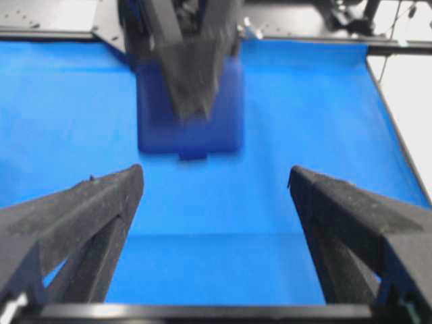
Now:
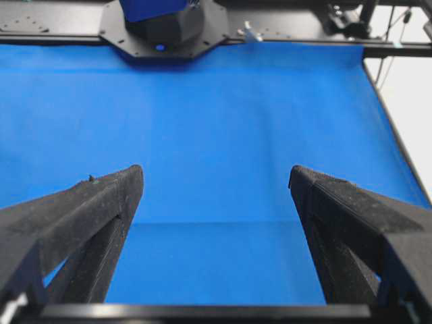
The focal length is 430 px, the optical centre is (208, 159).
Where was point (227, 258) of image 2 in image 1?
[224, 272]
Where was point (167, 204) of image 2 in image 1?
[161, 213]
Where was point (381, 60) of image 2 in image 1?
[385, 58]
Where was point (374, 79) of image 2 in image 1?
[378, 79]
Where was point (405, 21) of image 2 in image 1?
[410, 17]
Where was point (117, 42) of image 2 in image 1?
[111, 39]
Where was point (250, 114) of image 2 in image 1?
[249, 116]
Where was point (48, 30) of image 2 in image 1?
[38, 26]
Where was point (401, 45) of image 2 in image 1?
[406, 43]
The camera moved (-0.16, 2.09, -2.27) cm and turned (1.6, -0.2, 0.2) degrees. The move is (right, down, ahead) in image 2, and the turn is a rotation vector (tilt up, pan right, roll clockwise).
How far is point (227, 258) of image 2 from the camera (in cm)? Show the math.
Match in image 1: (224, 272)
Lens distortion: small
Corrected for the turn = (224, 272) rotated by (-1.6, 0.2, -0.2) degrees = (226, 285)
Shift in y = 285 - 258 = 27 px
Pixels from centre = 285 - 159 = 126 px
Depth = (focal length × move down - pixels from centre × move ahead) / shift = (430 × 2.09 - 126 × (-2.27)) / 27 = (898.7 - (-286.02)) / 27 = 1184.72 / 27 = 43.9 cm
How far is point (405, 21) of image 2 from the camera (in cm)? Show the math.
Match in image 1: (410, 17)
Lens distortion: small
Corrected for the turn = (410, 17) rotated by (-1.6, 0.2, -0.2) degrees = (410, 29)
Shift in y = 29 - 21 = 8 px, too small to triangulate
Depth ≈ 73.7 cm
